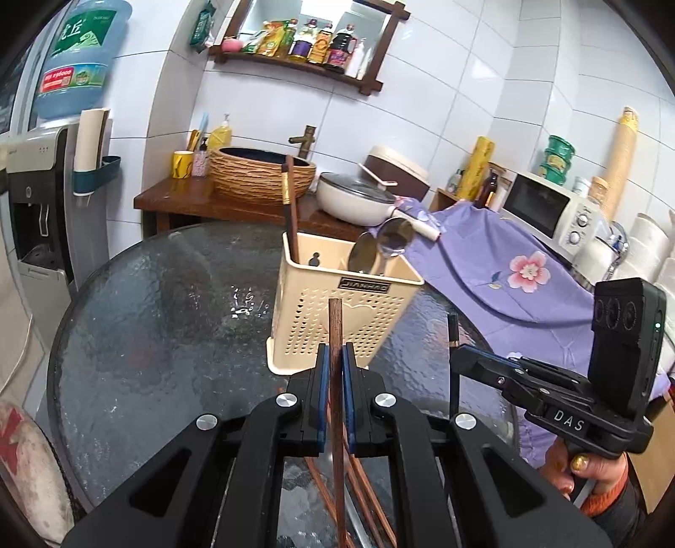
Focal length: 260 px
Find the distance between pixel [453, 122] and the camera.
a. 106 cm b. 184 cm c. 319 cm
a. 106 cm
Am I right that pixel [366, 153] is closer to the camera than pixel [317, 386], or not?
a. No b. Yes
a. No
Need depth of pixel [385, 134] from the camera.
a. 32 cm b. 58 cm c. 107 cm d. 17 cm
c. 107 cm
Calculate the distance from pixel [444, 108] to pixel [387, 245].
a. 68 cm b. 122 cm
b. 122 cm
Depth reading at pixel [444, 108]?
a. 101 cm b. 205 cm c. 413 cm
a. 101 cm
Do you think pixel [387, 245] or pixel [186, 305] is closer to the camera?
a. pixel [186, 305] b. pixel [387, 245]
b. pixel [387, 245]
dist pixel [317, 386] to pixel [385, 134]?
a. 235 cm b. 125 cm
b. 125 cm
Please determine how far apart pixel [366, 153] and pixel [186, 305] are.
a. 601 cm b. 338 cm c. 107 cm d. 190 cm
c. 107 cm
